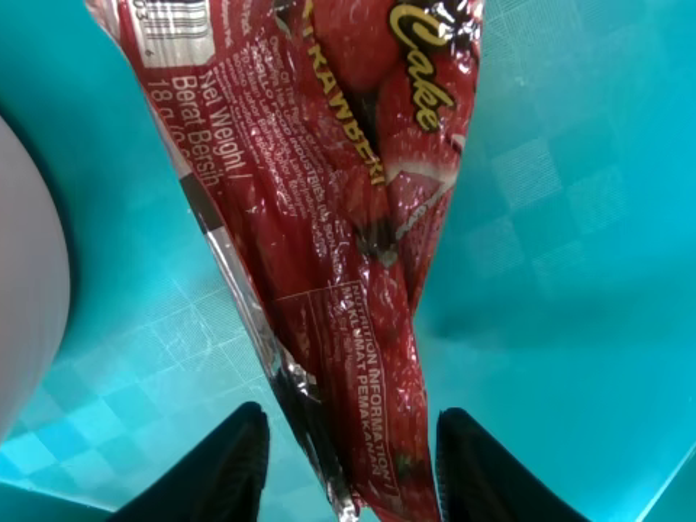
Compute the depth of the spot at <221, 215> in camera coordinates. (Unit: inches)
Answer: 3.1
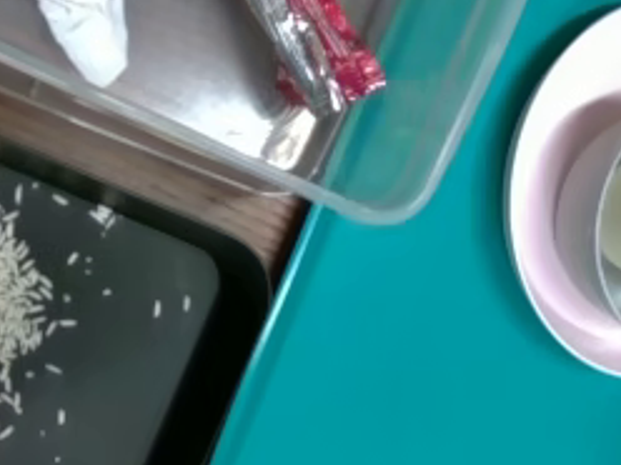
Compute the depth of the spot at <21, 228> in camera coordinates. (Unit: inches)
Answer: 12.5
